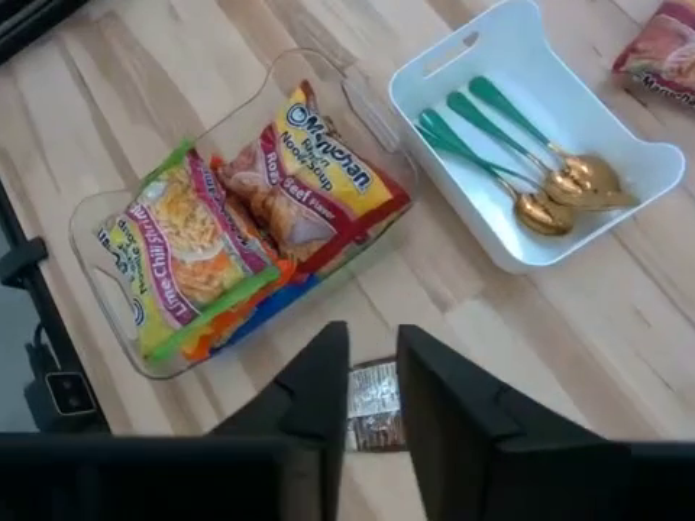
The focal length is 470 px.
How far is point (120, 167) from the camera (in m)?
0.51
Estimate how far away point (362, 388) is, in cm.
40.6
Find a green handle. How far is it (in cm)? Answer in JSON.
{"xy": [482, 89], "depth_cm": 44.4}
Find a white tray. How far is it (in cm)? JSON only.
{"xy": [498, 44], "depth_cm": 41.0}
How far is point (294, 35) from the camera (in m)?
0.51
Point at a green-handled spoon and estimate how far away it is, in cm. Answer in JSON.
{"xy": [548, 217], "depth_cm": 38.6}
